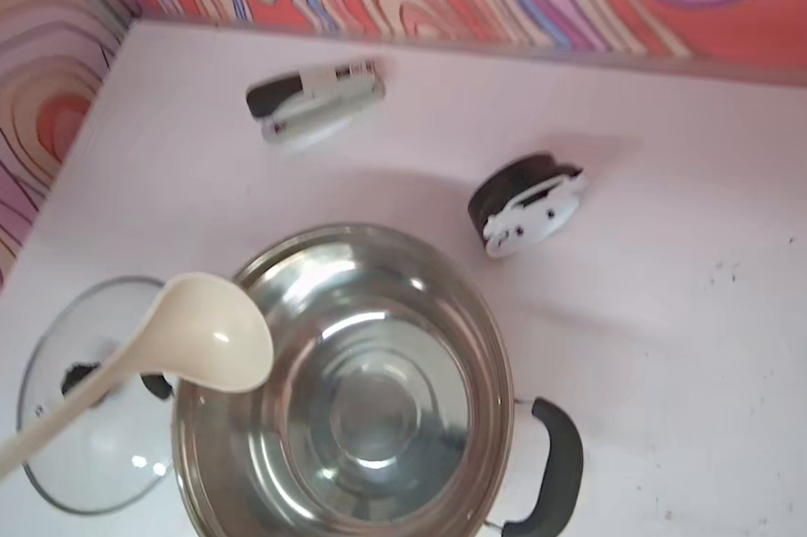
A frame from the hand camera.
### Out of the black-and-white reel at (523, 202) and the shiny steel pot at (343, 469), which one is the farther away?
Options: the black-and-white reel | the shiny steel pot
the shiny steel pot

### What's the distance from my viewpoint to the cream-white plastic spoon at (200, 338)?
Options: 32 cm | 57 cm
32 cm

### Do you know how wide the black-and-white reel at (523, 202) is?
Options: 9 cm | 5 cm | 3 cm | 2 cm
9 cm

### What is the true 3D distance from the shiny steel pot at (343, 469) to the cream-white plastic spoon at (200, 338)?
Options: 13 cm | 20 cm | 8 cm | 5 cm
20 cm

